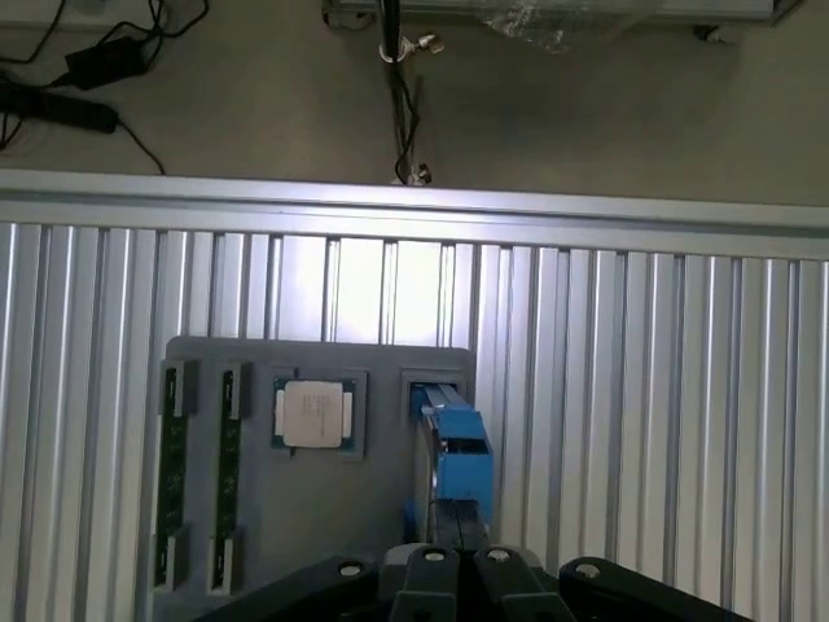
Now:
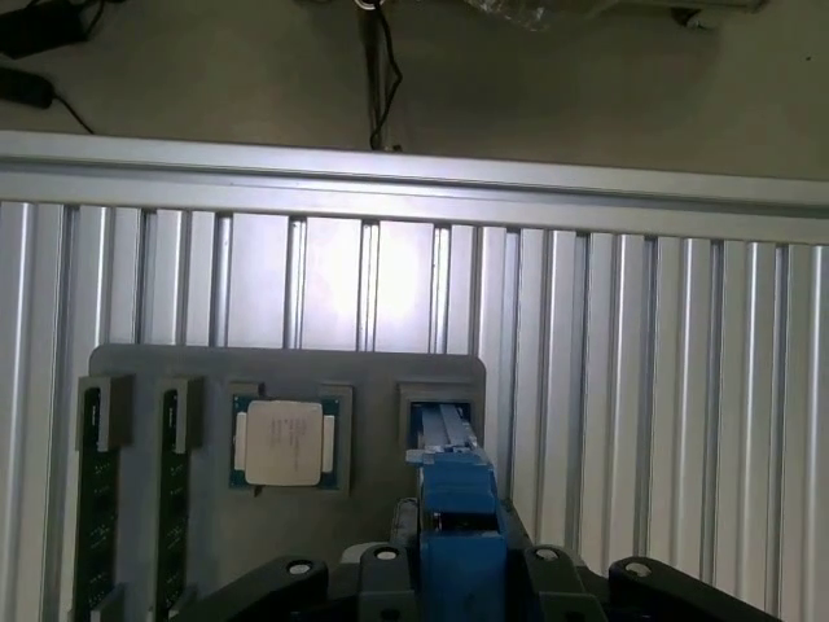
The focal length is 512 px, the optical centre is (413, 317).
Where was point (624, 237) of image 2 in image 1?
[599, 253]
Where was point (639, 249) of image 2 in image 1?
[611, 262]
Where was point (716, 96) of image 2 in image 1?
[737, 113]
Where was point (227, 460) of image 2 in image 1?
[269, 426]
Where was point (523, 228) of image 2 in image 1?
[515, 246]
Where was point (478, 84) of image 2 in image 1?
[503, 105]
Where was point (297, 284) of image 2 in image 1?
[331, 290]
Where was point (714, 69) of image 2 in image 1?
[735, 86]
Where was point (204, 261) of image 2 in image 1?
[258, 271]
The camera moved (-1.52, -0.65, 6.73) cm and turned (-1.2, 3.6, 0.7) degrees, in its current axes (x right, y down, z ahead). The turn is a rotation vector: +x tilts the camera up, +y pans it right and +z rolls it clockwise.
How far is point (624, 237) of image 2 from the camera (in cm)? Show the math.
Same point in image 1: (599, 253)
Lens distortion: small
With the camera's turn undone = (599, 253) rotated by (1.2, -3.6, -0.7) degrees = (563, 241)
Disparity in x = 563 - 624 = -61 px
Pixels from centre = 563 - 413 = 150 px
Depth = (focal length × move right - pixels from centre × move ahead) / disparity = (512 × (-1.52) - 150 × 6.73) / (-61) = (-778.24 - 1009.5) / (-61) = -1787.74 / (-61) = 29.3 cm
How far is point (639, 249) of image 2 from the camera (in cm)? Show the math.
Same point in image 1: (611, 262)
Lens distortion: small
With the camera's turn undone = (611, 262) rotated by (1.2, -3.6, -0.7) degrees = (575, 250)
Disparity in x = 575 - 639 = -64 px
Pixels from centre = 575 - 413 = 162 px
Depth = (focal length × move right - pixels from centre × move ahead) / disparity = (512 × (-1.52) - 162 × 6.73) / (-64) = (-778.24 - 1090.26) / (-64) = -1868.5 / (-64) = 29.2 cm
